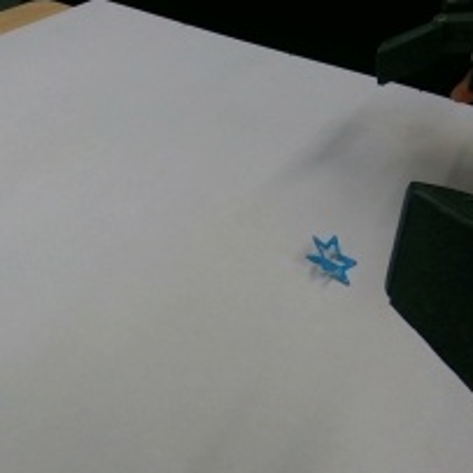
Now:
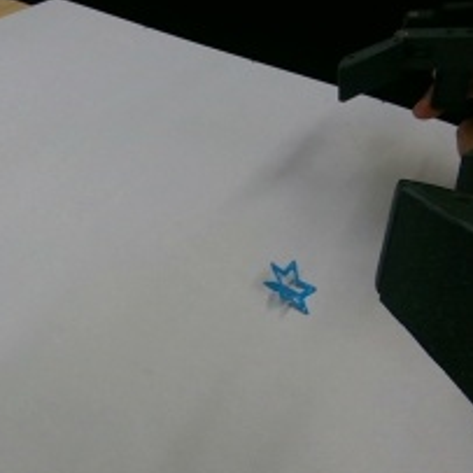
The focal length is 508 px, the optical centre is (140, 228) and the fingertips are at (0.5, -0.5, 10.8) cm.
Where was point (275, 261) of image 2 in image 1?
[317, 235]
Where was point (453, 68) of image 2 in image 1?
out of view
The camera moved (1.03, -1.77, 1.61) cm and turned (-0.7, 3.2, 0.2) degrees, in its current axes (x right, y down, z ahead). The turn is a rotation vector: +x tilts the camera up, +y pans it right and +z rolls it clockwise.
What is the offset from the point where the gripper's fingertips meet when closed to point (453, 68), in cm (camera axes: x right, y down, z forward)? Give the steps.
In image 1: out of view, so can't triangulate
Depth ~ 28.1 cm
Right of the camera ~ 17.5 cm
Down from the camera ~ -9.0 cm
Offset = (right, down, depth) - fingertips = (17.5, -9.0, 28.1) - (0.5, -0.5, 10.8) = (17.0, -8.5, 17.3) cm
Would the fingertips close on that exact spot? no
